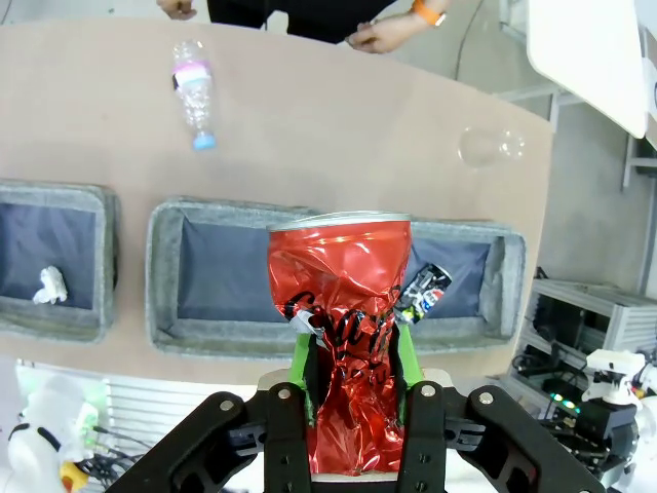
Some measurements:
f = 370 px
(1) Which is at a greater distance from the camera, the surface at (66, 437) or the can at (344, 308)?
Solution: The surface at (66, 437)
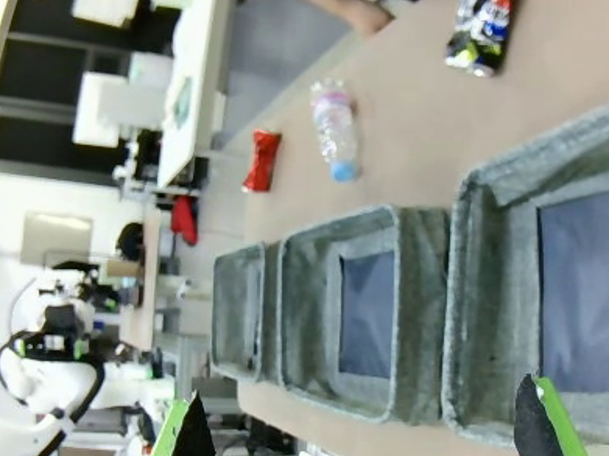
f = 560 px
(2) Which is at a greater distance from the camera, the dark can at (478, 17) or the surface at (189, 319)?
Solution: The surface at (189, 319)
